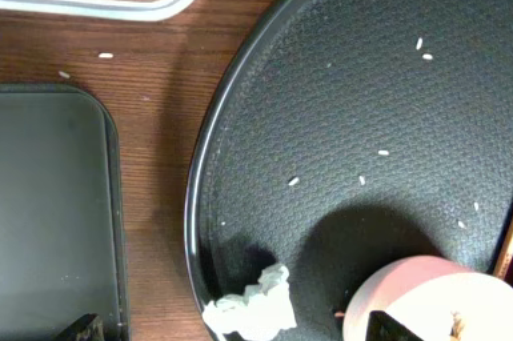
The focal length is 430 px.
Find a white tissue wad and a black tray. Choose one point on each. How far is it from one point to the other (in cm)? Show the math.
White tissue wad: pixel (256, 313), depth: about 25.8 cm
Black tray: pixel (333, 96), depth: about 25.0 cm
Offset across the image: about 13.5 cm
Depth offset = 25.8 - 25.0 = 0.8 cm
Distance = sqrt(offset across the image^2 + depth offset^2) = sqrt(13.5^2 + 0.8^2) = 13.5 cm
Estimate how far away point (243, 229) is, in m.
0.27
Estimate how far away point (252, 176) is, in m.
0.26
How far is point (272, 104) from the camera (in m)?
0.24
